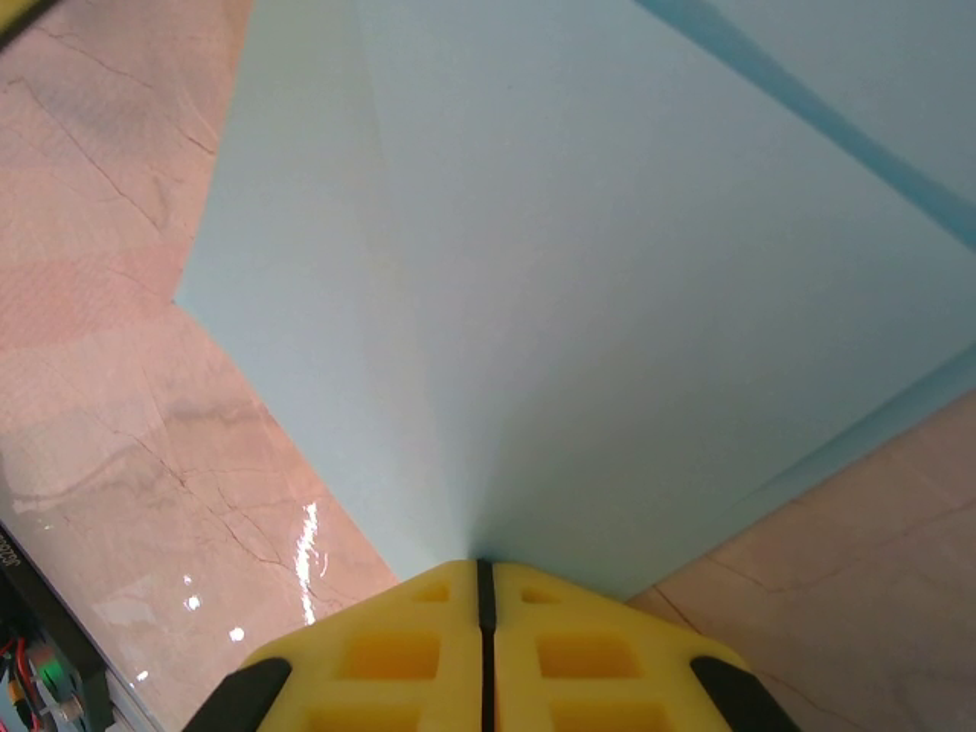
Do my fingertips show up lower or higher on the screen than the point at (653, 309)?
lower
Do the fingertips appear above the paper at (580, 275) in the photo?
no
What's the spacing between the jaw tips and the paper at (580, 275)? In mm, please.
approx. 53 mm
